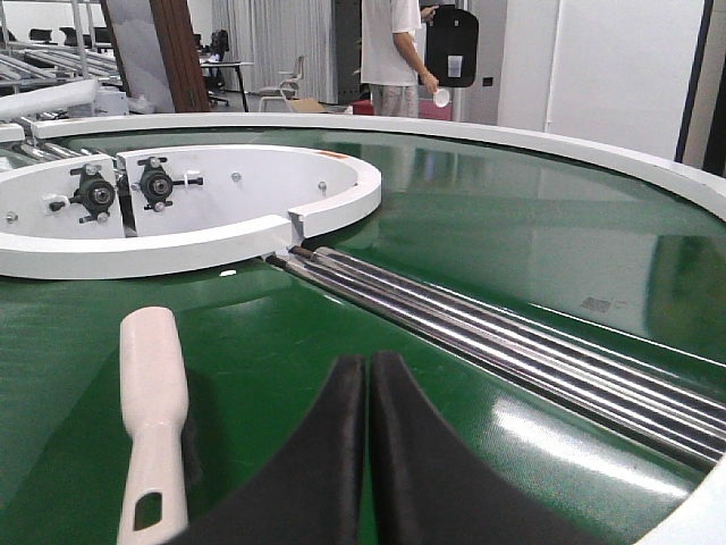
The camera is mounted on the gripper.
end effector tip to the broom located at [153, 391] distance: 0.24 meters.
